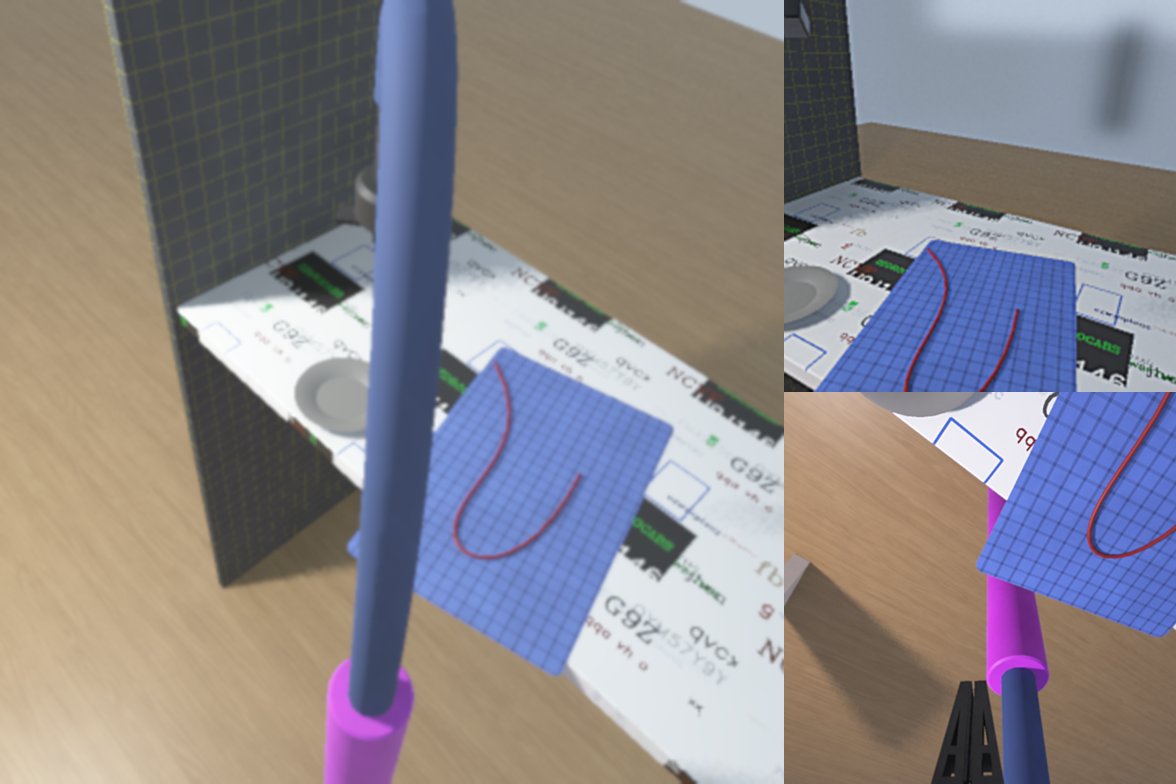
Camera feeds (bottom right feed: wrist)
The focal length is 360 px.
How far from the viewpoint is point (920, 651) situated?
1.809 metres

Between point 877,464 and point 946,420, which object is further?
point 877,464

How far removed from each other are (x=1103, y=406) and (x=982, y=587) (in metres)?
1.270

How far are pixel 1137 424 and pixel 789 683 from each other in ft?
6.838

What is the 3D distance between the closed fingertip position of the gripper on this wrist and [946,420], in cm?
28.9

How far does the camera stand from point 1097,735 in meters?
2.196

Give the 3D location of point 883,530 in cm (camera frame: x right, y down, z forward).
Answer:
(-37.6, -22.5, 144.2)

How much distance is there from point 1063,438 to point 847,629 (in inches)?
62.70

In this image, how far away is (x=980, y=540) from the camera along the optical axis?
1455mm

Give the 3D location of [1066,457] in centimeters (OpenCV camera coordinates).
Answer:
(8.7, -13.1, 35.8)

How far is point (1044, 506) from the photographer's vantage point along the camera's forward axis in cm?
38.8

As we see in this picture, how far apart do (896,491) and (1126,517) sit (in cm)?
110.2

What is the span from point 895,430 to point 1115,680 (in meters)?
1.593

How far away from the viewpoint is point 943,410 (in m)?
0.325

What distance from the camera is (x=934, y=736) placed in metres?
2.209

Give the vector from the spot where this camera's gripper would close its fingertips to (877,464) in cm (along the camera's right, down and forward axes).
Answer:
(-35.6, -47.1, 116.6)

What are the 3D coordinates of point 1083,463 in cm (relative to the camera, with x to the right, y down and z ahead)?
(10.5, -12.7, 36.1)

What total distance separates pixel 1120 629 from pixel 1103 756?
3.626 ft

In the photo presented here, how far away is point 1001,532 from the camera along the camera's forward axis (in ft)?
1.334

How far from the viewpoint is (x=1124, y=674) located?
6.192 feet

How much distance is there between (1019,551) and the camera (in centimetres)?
42.0
